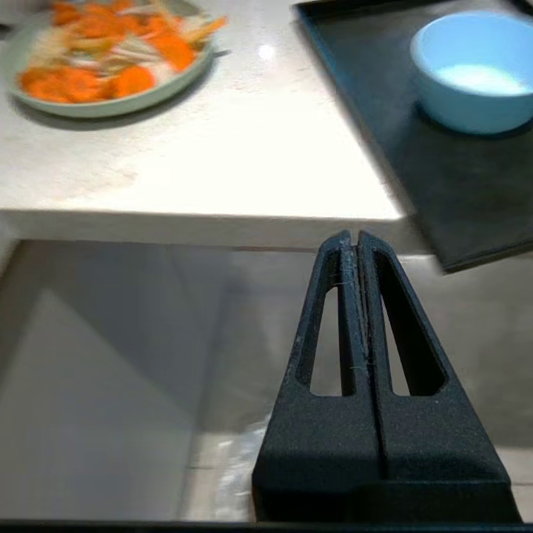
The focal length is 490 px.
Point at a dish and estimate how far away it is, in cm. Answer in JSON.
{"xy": [96, 60], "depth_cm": 43.8}
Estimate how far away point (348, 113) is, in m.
0.419
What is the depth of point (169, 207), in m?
0.360
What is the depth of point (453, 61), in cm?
43.1
